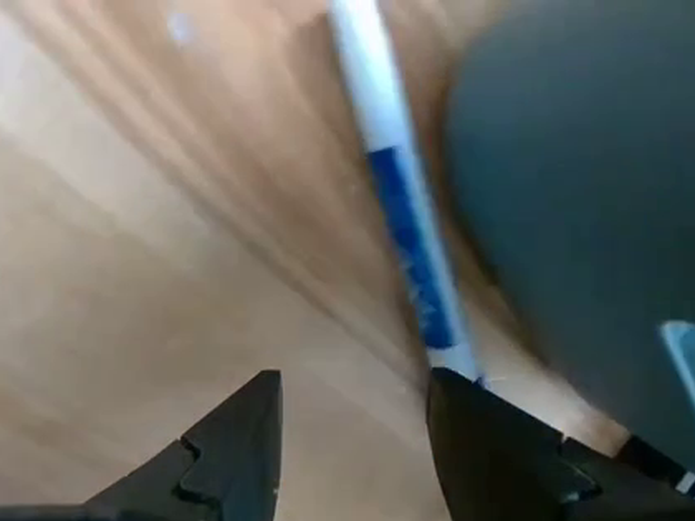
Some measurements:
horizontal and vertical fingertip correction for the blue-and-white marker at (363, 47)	Right: 0.1 centimetres and up: 6.6 centimetres.
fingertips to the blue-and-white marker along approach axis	3.2 centimetres.
